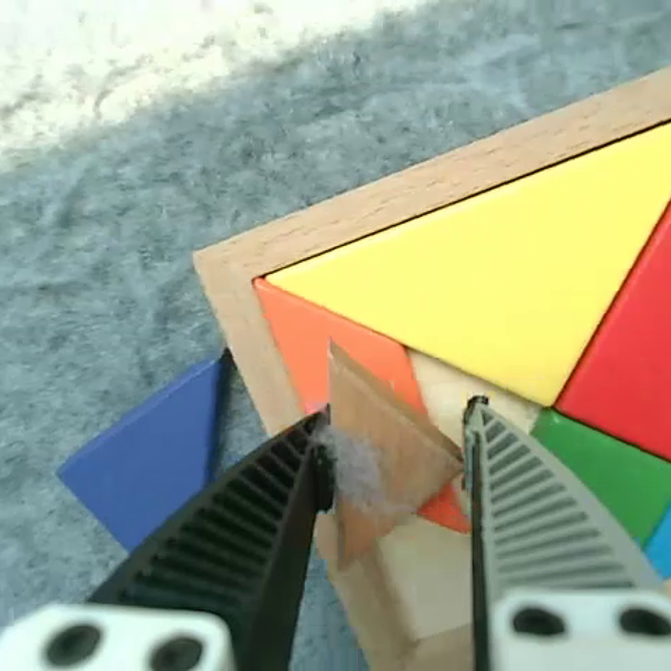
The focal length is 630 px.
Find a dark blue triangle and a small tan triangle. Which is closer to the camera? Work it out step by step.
Dark blue triangle: pixel (148, 453), depth: about 14.0 cm
Small tan triangle: pixel (378, 453), depth: about 11.8 cm
Comparison: 11.8 < 14.0
Answer: small tan triangle
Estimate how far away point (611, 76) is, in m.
0.131
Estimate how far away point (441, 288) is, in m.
0.132
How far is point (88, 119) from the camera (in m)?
0.132
